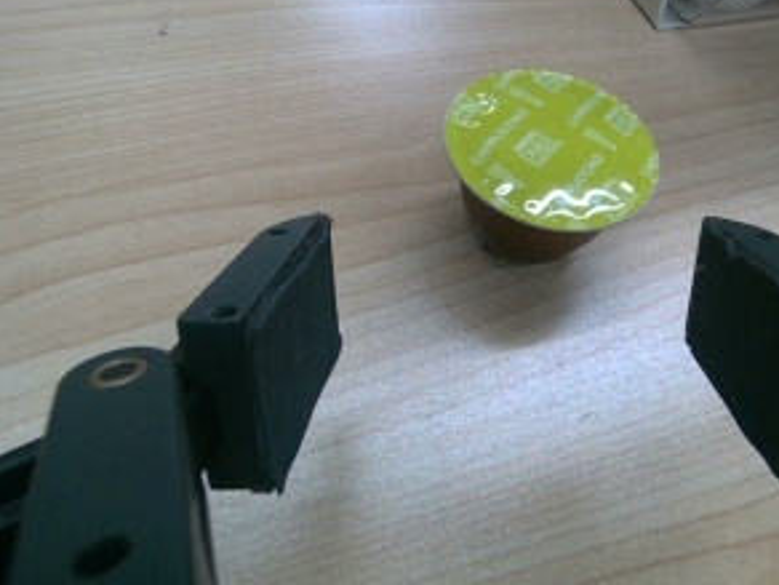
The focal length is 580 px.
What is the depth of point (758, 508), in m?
0.136
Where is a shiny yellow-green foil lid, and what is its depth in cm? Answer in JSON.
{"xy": [550, 166], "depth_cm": 13.6}
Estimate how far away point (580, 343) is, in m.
0.153
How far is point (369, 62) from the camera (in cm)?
20.1
